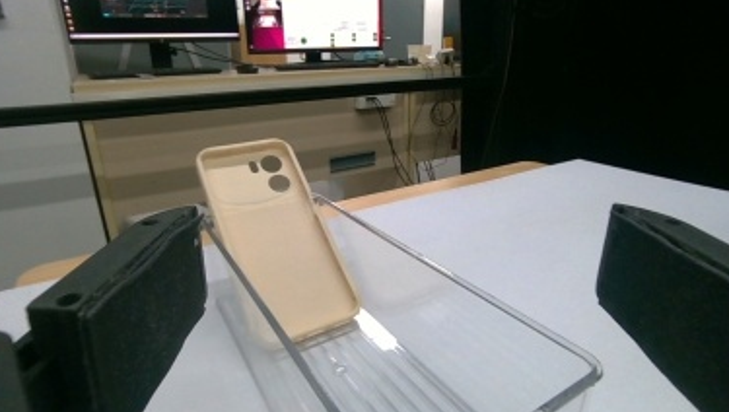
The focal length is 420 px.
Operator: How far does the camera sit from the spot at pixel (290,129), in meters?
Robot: approximately 1.56 m
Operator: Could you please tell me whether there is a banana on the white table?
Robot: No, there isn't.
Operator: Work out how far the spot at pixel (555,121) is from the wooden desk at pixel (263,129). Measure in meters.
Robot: approximately 1.12 m
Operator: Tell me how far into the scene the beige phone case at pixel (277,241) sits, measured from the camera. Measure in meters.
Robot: approximately 0.32 m
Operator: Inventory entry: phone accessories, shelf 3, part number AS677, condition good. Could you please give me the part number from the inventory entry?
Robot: AS677
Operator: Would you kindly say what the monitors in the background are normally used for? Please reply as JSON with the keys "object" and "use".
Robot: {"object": "monitor", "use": "displaying images and information from a computer"}
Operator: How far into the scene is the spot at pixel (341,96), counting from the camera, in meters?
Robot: approximately 1.27 m
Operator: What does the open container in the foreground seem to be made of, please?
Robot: It seems to be made of clear plastic.
